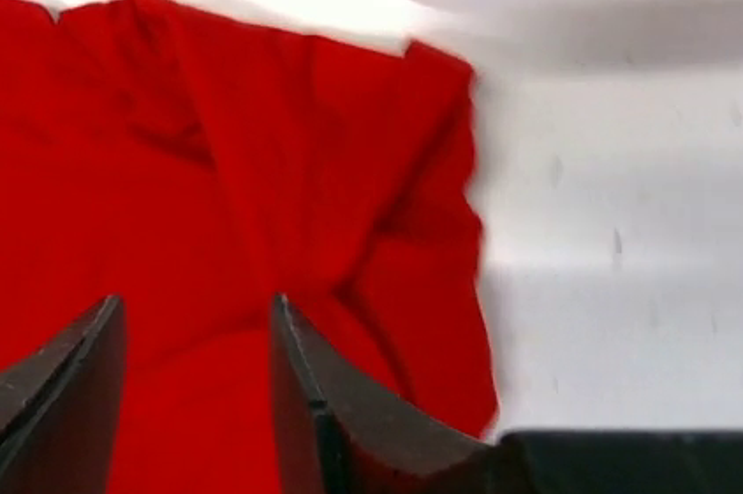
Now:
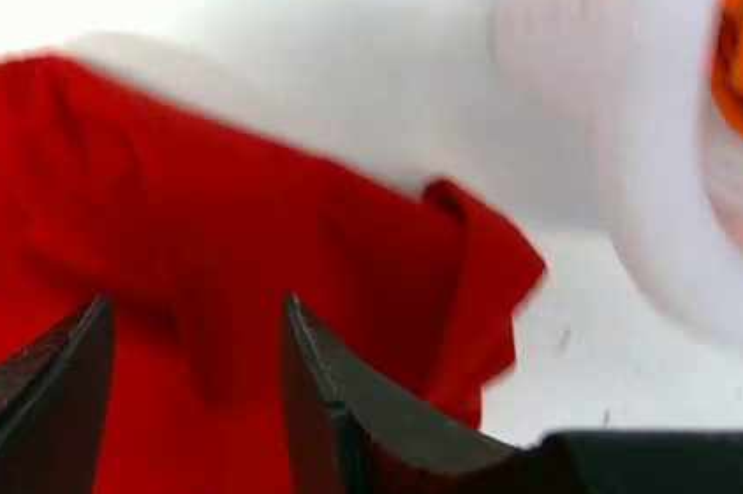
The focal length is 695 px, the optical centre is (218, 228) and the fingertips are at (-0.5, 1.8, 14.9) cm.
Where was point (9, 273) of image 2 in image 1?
[122, 140]
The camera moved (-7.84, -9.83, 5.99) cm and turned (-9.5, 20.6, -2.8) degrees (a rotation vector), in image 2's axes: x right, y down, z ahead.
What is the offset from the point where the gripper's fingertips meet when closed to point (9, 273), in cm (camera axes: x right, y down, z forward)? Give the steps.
In image 1: (122, 140)
Lens distortion: small
Corrected for the turn = (122, 140) rotated by (9.5, -20.6, 2.8) degrees = (-161, -14)
Shift in y = -14 − 273 = -287 px
Pixels from centre = -14 − 228 = -242 px
Depth = (focal length × move down − pixels from centre × move ahead) ÷ shift = (695 × (-9.83) − (-242) × 5.99) ÷ (-287) = (-6831.85 − (-1449.58)) ÷ (-287) = -5382.27 ÷ (-287) = 18.8 cm
Right of the camera = (x − centre x) × depth ÷ focal length = (9 − 218) × 18.8 ÷ 695 = -5.7 cm
Down from the camera = (y − centre y) × depth ÷ focal length = (273 − 228) × 18.8 ÷ 695 = 1.2 cm
From the fingertips = (right, down, depth) − fingertips = (-5.7, 1.2, 18.8) − (-0.5, 1.8, 14.9) = (-5.2, -0.6, 3.9) cm
Is that point where the fingertips would close? no
